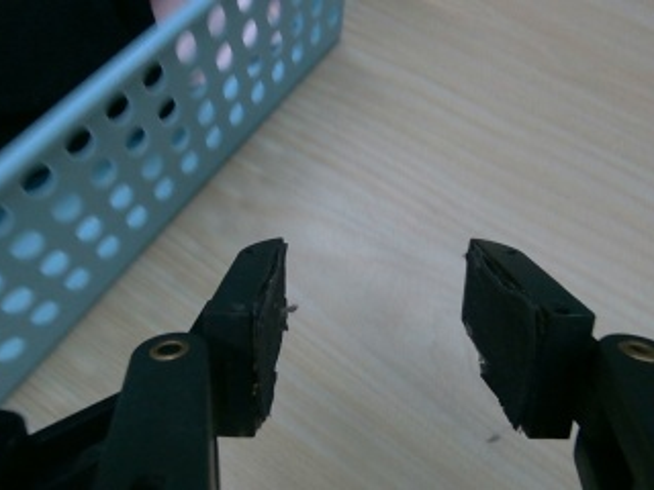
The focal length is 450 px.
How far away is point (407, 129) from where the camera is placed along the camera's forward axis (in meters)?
0.22

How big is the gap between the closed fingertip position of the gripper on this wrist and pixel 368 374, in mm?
72

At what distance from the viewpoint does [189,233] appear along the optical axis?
0.632 ft

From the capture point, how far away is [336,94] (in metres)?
0.23

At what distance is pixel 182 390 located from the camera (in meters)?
0.06

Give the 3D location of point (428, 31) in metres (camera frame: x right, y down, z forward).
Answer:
(0.057, -0.119, 0.246)

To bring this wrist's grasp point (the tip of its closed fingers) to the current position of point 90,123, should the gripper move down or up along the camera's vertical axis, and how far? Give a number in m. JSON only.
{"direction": "up", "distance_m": 0.040}

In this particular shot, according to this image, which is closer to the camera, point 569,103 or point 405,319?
point 405,319

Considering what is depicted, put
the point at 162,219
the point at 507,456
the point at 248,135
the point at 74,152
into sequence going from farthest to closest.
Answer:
the point at 248,135
the point at 162,219
the point at 507,456
the point at 74,152

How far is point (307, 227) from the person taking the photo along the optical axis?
0.20 m

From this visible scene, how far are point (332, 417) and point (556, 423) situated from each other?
0.10 m

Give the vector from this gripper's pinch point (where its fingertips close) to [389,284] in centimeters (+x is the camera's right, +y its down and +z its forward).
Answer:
(1.5, 1.0, 7.3)

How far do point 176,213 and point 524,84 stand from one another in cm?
18.7

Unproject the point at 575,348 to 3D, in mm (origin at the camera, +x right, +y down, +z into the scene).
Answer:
(39, 16, 68)

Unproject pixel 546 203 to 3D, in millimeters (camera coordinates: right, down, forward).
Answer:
(101, -19, 202)

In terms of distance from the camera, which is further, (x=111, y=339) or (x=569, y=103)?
(x=569, y=103)

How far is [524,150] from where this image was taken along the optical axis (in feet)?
0.70

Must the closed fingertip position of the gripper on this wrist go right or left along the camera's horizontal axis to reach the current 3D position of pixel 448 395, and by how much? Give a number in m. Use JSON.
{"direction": "right", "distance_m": 0.035}

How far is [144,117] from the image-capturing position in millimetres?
141

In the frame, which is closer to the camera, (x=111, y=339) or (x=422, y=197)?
(x=111, y=339)

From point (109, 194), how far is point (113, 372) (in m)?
0.07

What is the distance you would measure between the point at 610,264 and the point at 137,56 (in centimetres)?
19.7

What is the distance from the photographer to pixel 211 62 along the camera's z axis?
155mm

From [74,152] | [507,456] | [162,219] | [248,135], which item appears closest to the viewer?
[74,152]

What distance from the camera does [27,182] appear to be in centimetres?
12.0

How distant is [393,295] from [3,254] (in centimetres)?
13.2
